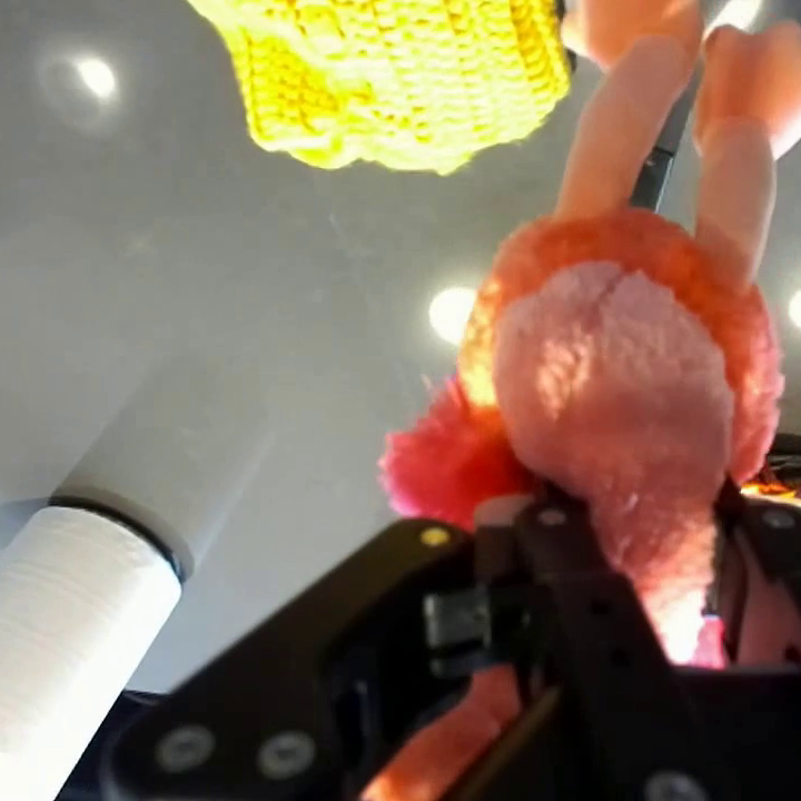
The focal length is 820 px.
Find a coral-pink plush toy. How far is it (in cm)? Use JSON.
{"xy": [610, 396], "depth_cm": 14.5}
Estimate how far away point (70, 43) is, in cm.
43.4
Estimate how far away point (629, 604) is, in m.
0.10
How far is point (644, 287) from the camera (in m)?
0.15
